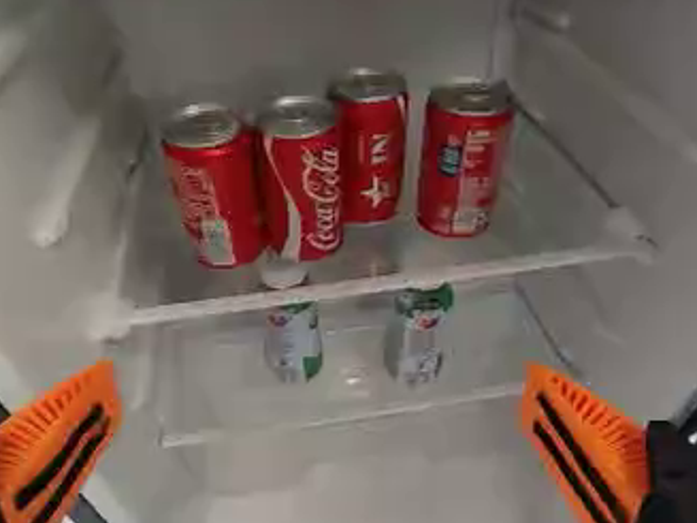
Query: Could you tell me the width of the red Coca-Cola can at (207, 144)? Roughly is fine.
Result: 5cm
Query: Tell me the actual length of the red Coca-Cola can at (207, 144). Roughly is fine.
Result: 11cm
